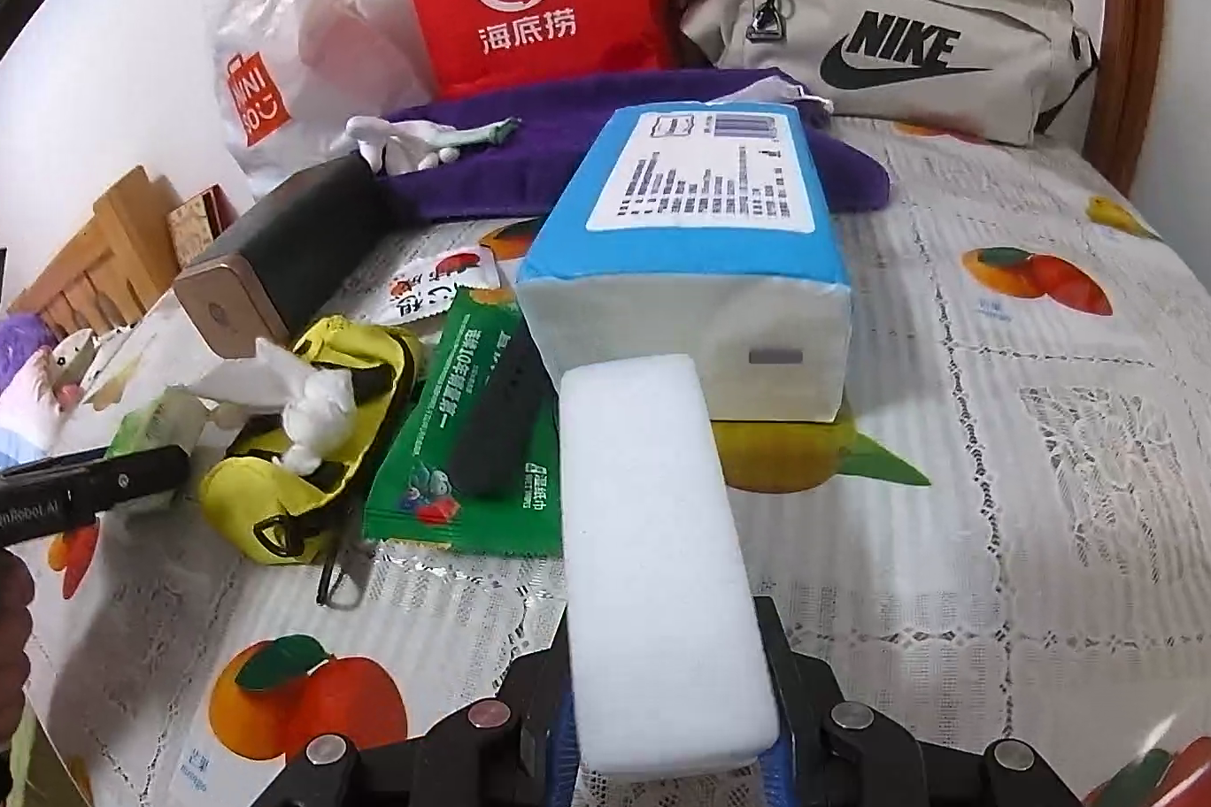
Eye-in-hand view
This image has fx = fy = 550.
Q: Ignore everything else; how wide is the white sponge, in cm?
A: Roughly 3.0 centimeters
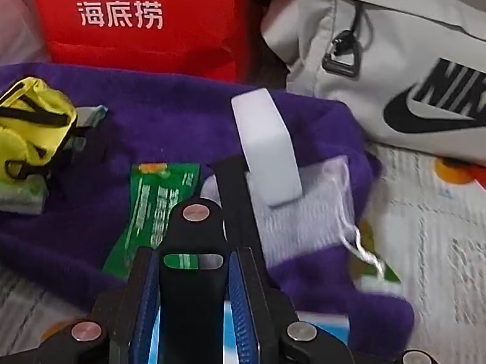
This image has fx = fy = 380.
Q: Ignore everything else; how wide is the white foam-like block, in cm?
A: Roughly 3.0 centimeters
